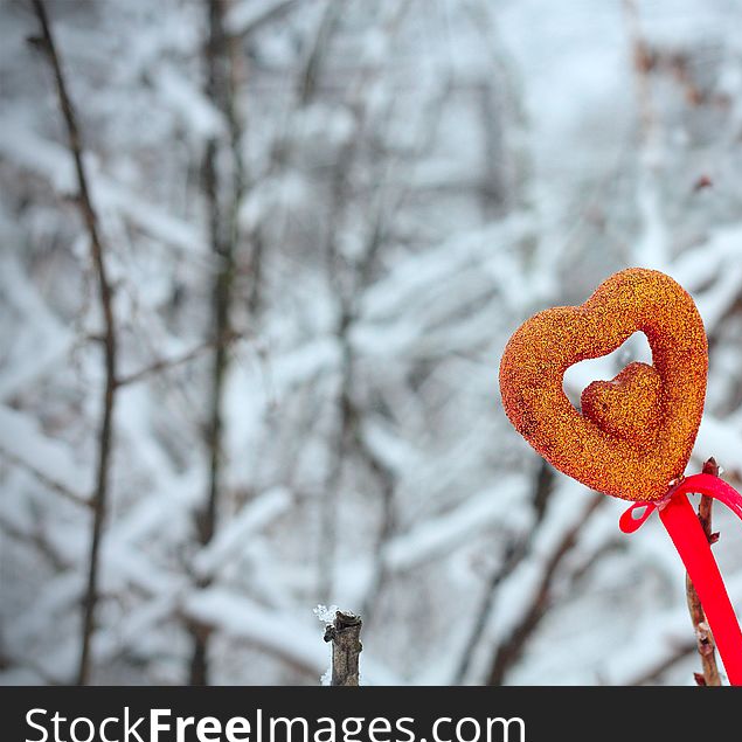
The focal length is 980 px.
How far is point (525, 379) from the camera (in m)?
0.283
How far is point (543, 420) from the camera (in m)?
0.285
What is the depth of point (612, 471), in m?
0.296
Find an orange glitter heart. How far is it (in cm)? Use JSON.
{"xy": [624, 407], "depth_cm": 29.6}
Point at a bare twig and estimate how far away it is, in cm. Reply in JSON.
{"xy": [695, 598], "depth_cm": 30.8}
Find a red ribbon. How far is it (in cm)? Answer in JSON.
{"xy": [711, 573], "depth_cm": 29.7}
